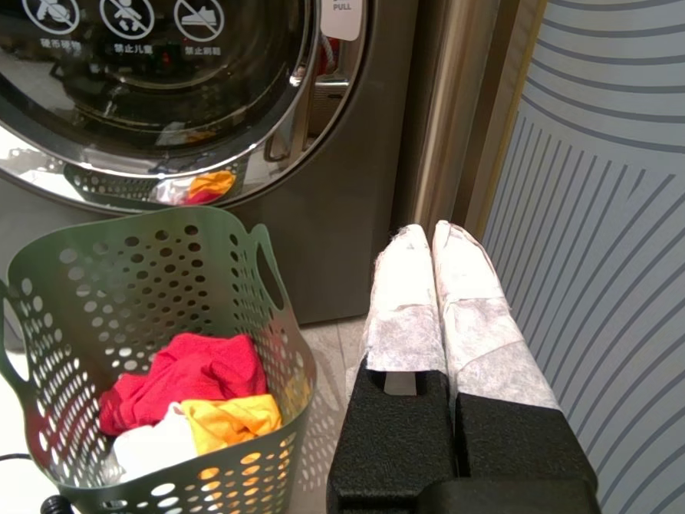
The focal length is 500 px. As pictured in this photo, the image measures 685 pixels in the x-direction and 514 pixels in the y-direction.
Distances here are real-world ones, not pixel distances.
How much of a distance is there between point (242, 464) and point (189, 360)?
0.805ft

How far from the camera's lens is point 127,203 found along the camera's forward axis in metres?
0.704

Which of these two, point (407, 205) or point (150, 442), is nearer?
point (150, 442)

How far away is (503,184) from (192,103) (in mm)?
436

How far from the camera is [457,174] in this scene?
75.3cm

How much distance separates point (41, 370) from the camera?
1.918ft

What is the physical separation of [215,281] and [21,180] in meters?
0.280

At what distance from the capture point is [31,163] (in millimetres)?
649

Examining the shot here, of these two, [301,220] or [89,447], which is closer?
[89,447]

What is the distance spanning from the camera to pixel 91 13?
22.00 inches

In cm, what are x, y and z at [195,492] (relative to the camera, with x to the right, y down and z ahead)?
(-14.0, 22.7, 48.5)

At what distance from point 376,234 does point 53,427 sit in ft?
1.700

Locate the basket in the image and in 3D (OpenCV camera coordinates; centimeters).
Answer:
[126,288], at (-31.1, 4.5, 74.6)

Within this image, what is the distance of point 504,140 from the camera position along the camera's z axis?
2.348ft

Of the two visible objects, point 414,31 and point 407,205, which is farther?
point 407,205

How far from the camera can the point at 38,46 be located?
575 mm

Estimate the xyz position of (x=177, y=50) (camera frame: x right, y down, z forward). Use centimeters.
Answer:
(-19.2, -24.3, 59.7)

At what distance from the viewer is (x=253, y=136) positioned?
675 millimetres
